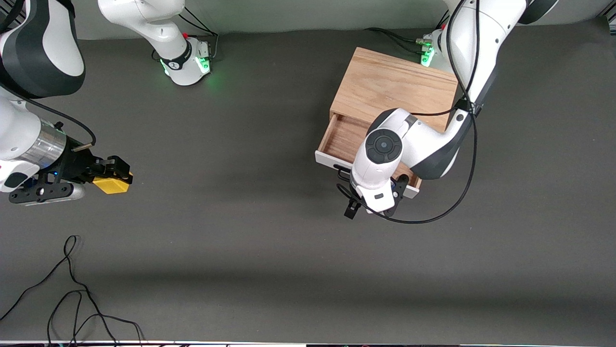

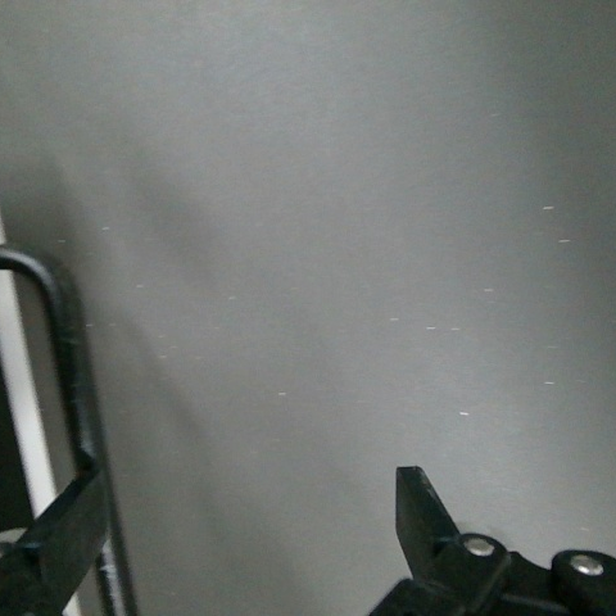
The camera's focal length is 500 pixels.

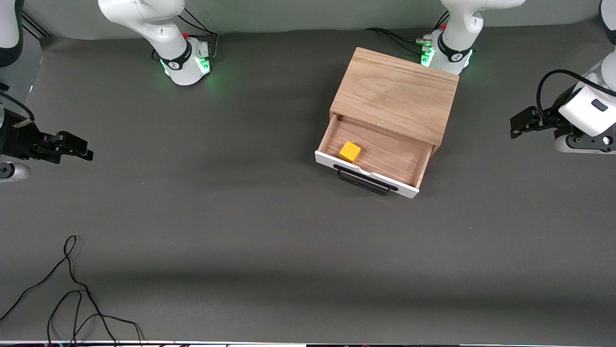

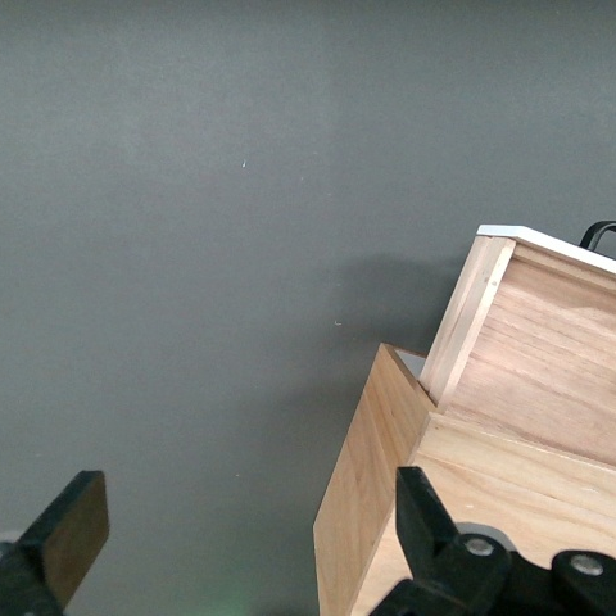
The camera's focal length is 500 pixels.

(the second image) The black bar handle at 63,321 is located 0.083 meters from the end effector's fingertips.
